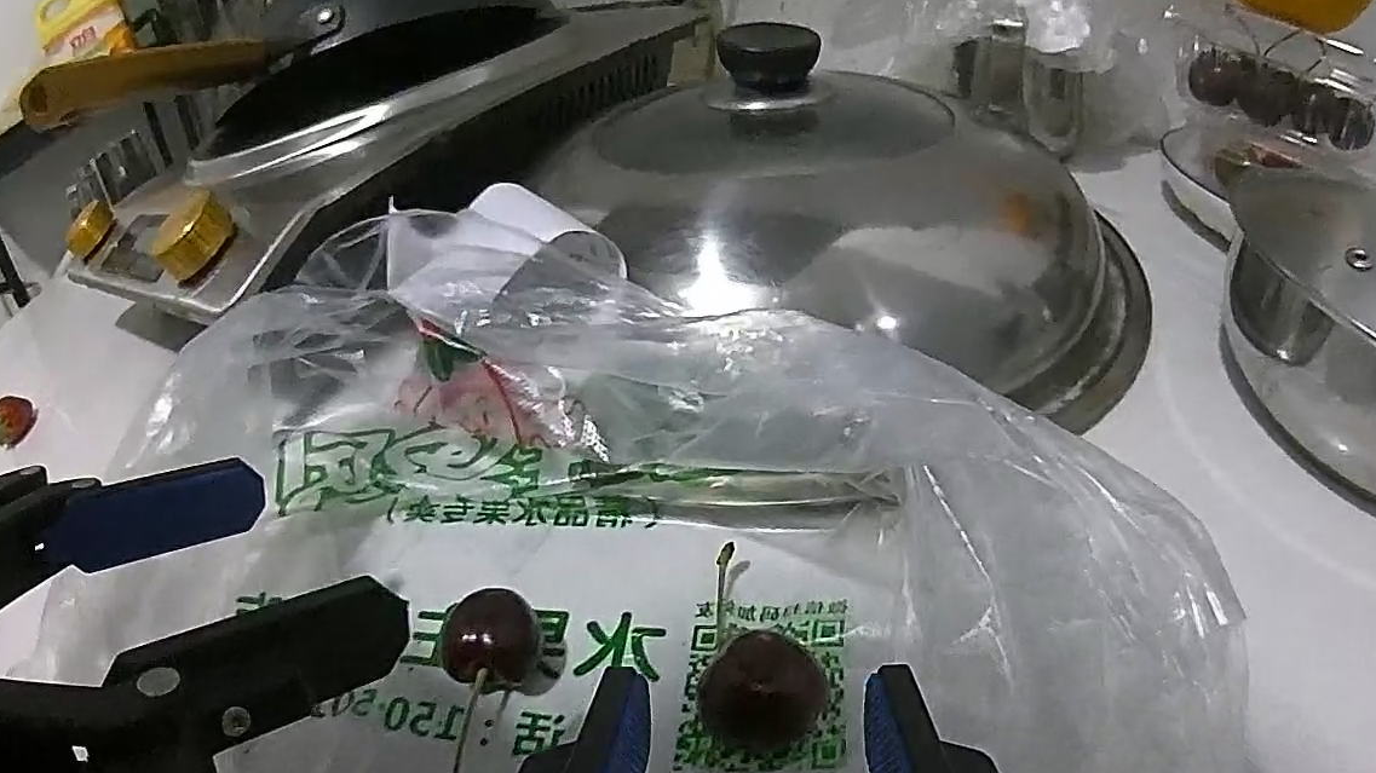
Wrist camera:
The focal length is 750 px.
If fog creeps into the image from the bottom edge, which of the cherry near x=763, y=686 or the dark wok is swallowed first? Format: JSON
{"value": "the cherry"}
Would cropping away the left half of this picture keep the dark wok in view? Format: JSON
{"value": "no"}
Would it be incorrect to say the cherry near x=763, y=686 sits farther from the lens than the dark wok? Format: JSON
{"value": "yes"}
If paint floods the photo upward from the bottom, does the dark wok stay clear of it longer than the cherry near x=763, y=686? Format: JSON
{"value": "yes"}
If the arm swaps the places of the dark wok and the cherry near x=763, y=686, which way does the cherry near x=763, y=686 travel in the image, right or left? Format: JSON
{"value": "left"}
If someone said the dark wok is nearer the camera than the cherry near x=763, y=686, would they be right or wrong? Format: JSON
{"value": "wrong"}
